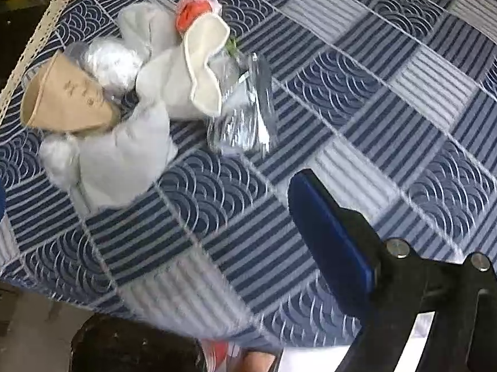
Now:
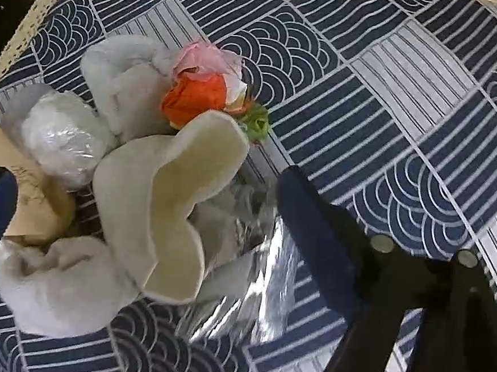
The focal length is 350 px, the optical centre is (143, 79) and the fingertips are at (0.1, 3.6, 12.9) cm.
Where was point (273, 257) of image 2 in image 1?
[257, 81]
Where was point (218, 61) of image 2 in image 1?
out of view
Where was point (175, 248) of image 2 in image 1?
[203, 80]
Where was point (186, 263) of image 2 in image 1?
[211, 90]
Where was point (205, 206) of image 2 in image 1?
[214, 58]
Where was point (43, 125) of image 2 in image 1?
[99, 52]
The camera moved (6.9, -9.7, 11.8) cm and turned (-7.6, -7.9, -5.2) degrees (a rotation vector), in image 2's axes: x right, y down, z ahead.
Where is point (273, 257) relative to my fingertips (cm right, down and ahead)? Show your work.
Same point in image 1: (257, 81)
Lens distortion: too large to triangulate
Estimated depth ≈ 12.2 cm
Right of the camera ≈ 5.3 cm
Down from the camera ≈ 7.3 cm
From the fingertips = (right, down, depth) - fingertips = (5.3, 7.3, 12.2) - (0.1, 3.6, 12.9) = (5.2, 3.7, -0.7) cm
Between the fingers? no
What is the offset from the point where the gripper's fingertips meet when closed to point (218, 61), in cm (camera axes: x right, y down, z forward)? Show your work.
Same point in image 1: out of view, so can't triangulate
Estimated depth ≈ 16.6 cm
Right of the camera = (x - centre x) · depth / focal length = (218 - 143) · 16.6 / 350 = 3.6 cm
Down from the camera = (y - centre y) · depth / focal length = (61 - 79) · 16.6 / 350 = -0.9 cm
From the fingertips = (right, down, depth) - fingertips = (3.6, -0.9, 16.6) - (0.1, 3.6, 12.9) = (3.5, -4.5, 3.7) cm
Between the fingers? no
